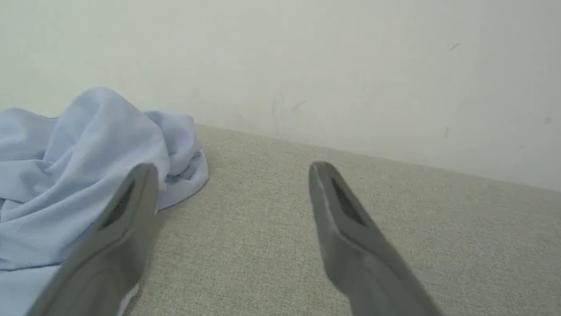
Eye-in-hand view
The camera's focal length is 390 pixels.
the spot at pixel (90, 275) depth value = 6.8 cm
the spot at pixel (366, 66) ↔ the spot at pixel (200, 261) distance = 39.9 cm
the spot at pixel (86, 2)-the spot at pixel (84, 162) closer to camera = The spot at pixel (84, 162)
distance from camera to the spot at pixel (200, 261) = 29.7 cm
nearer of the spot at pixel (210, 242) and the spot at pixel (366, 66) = The spot at pixel (210, 242)
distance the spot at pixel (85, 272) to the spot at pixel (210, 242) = 25.2 cm
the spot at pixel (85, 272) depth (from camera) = 6.8 cm
